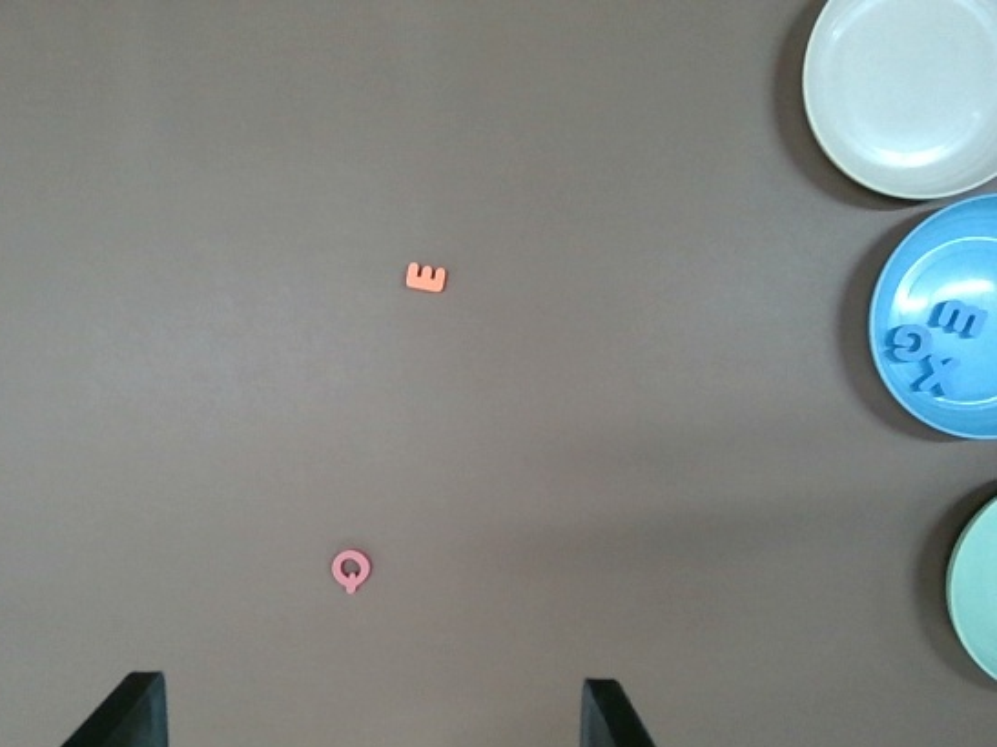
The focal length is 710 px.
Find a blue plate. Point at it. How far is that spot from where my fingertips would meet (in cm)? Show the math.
Where the fingertips would meet: pixel (375, 711), depth ≈ 16.4 cm
Blue plate: pixel (934, 301), depth ≈ 59.0 cm
Forward = object depth - fingertip depth = 59.0 - 16.4 = 42.6 cm
Right of the fingertips ≈ 44.4 cm
Down from the fingertips ≈ -18.3 cm
Straight-line distance = √(forward² + right² + down²) = √(42.6² + 44.4² + (-18.3)²) = 64.2 cm
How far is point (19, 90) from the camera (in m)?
0.606
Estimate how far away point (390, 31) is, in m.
0.592
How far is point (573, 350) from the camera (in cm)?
60.8
